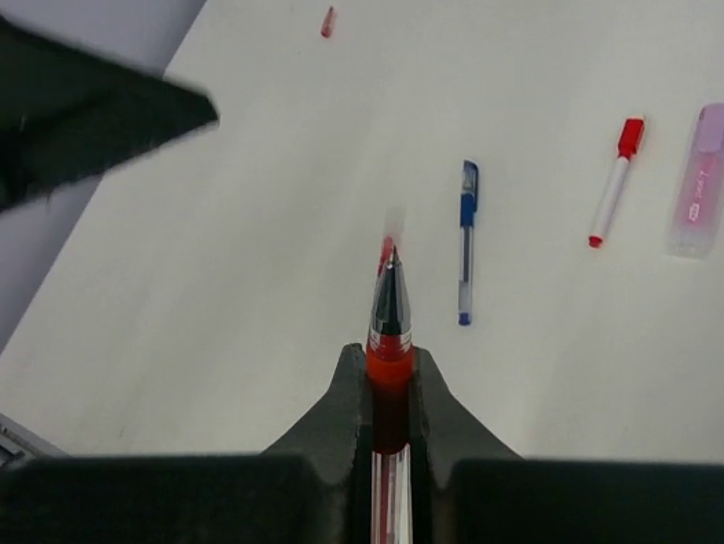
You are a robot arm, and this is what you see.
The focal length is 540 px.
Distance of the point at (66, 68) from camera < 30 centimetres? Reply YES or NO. YES
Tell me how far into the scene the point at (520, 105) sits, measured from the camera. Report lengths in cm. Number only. 46.6
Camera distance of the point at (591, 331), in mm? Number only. 352
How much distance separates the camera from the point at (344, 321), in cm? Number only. 45.8
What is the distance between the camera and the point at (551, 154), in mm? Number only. 428
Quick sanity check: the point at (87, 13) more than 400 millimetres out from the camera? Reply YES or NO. YES
